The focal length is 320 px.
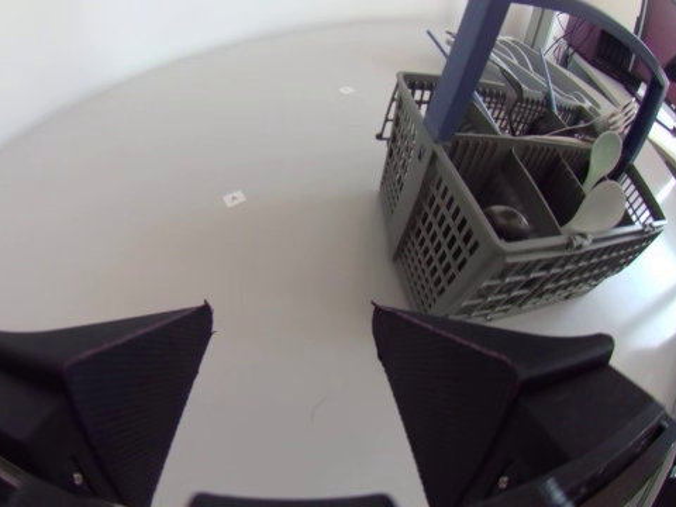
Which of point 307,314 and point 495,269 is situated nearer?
point 495,269

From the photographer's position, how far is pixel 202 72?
1.342 feet

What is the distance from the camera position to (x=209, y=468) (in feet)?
0.51

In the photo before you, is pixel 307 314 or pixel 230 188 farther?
pixel 230 188

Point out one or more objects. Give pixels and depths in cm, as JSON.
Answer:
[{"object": "basket", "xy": [516, 224], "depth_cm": 19.3}]

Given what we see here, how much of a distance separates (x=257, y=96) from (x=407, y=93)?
256 millimetres

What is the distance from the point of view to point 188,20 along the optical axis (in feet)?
1.30

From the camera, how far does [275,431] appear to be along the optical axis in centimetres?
17.7

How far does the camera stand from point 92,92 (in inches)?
14.78

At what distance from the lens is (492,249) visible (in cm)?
13.8

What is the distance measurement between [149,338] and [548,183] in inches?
12.21

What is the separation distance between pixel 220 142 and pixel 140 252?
15.2 cm

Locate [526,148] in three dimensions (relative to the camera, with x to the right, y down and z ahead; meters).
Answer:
(0.152, -0.078, 0.212)

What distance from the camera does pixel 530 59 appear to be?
1.718 feet

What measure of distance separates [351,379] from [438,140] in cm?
15.7

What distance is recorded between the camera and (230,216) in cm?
26.3

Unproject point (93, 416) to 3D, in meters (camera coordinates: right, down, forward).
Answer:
(-0.044, 0.033, 0.041)

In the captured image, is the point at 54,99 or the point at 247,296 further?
the point at 54,99
